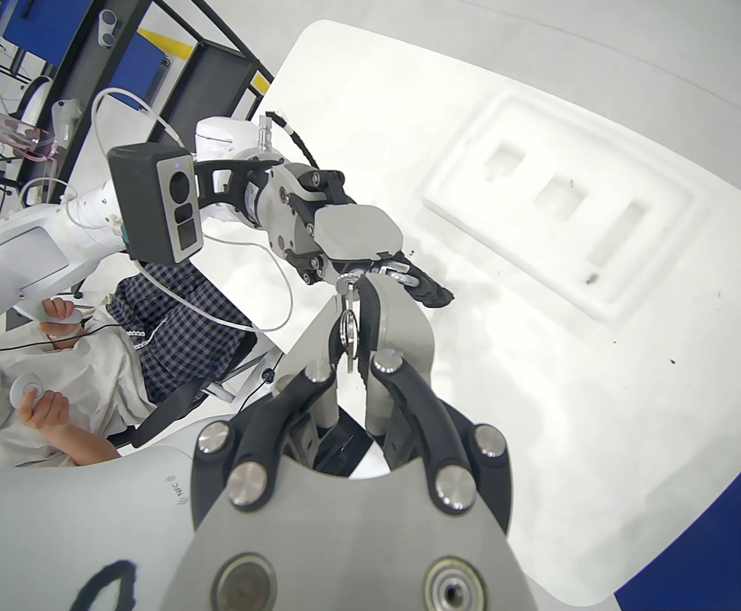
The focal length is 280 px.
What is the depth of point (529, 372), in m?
0.391
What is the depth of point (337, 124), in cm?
52.0
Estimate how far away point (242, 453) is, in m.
0.064
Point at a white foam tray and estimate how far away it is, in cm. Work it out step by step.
Pixel: (569, 196)
Edges: (520, 268), (615, 126)
Span in pixels = sqrt((615 - 520)^2 + (268 - 126)^2) = 171 px
Real span ≈ 22.9 cm
Depth = focal length * real span / span in pixels = 280 * 22.9 / 171 = 37.5 cm
